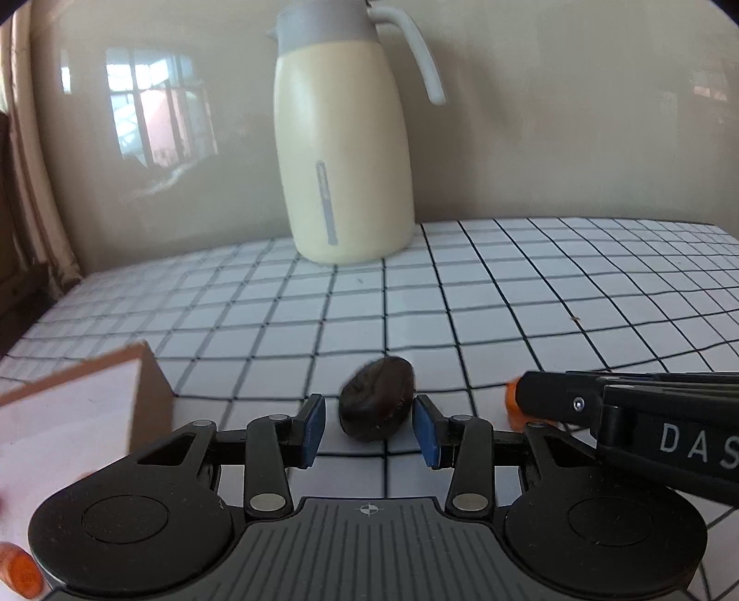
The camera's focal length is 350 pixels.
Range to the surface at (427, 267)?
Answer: 0.315m
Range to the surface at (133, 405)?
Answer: 0.135m
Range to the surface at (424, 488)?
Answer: 0.139m
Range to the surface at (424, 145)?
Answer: 0.392m
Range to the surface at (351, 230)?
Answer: 0.312m
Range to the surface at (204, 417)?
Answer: 0.189m
